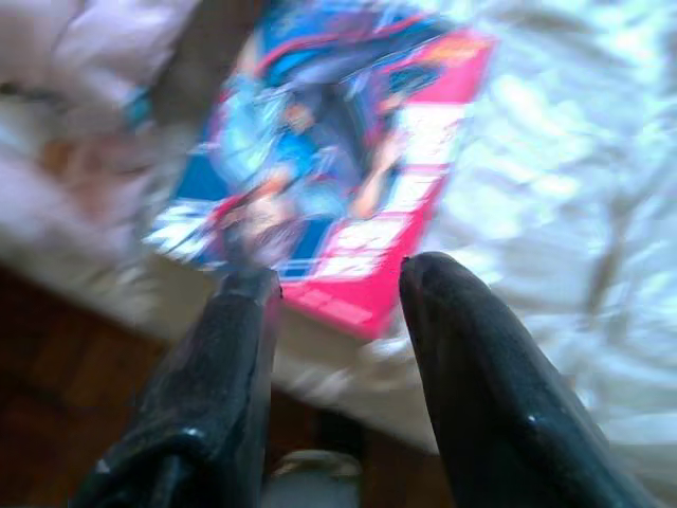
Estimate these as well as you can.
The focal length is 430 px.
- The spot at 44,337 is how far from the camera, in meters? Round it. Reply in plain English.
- The camera sees the spot at 44,337 at a depth of 0.87 m.
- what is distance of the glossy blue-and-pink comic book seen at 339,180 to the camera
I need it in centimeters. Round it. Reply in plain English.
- From where the picture was taken, the glossy blue-and-pink comic book seen at 339,180 is about 25 cm away.
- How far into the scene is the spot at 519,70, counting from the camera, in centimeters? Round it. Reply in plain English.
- Seen from the camera, the spot at 519,70 lies at a depth of 27 cm.
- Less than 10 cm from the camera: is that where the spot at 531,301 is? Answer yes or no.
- No.
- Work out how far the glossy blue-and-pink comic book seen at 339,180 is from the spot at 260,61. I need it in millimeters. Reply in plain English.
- Straight-line distance, the glossy blue-and-pink comic book seen at 339,180 to the spot at 260,61: 88 mm.
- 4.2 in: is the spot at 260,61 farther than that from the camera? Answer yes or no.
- Yes.
